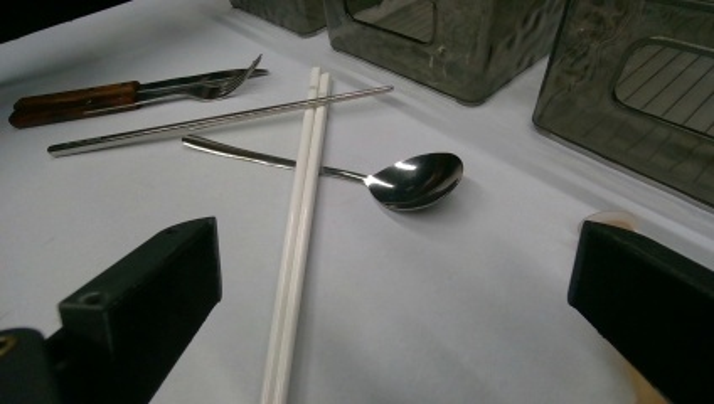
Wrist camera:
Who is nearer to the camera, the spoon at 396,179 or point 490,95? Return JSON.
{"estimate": "spoon at 396,179"}
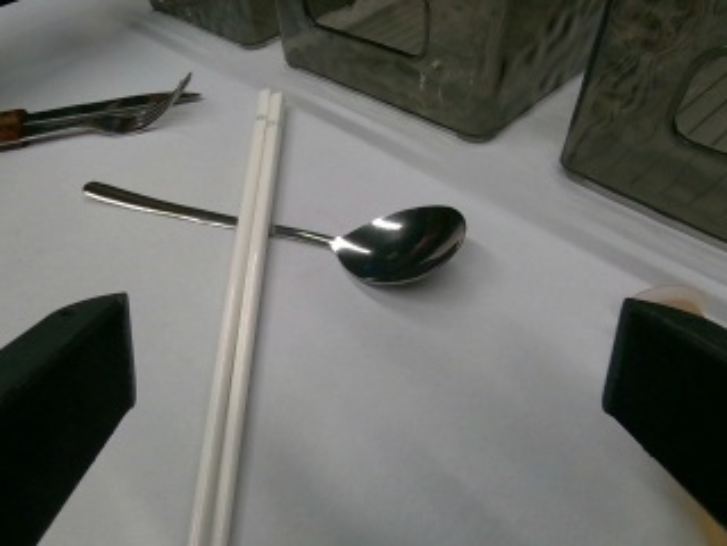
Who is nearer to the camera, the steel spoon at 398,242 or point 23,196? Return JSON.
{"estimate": "steel spoon at 398,242"}
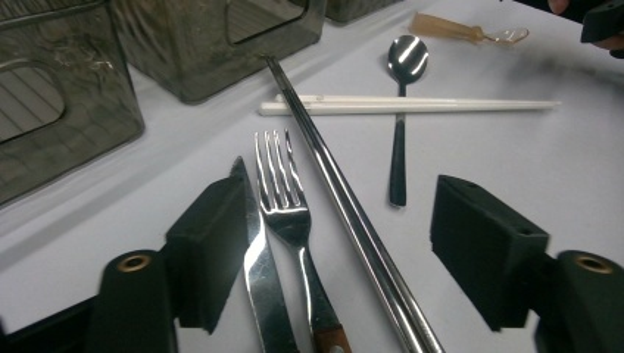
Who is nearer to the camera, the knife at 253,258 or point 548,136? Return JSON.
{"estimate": "knife at 253,258"}
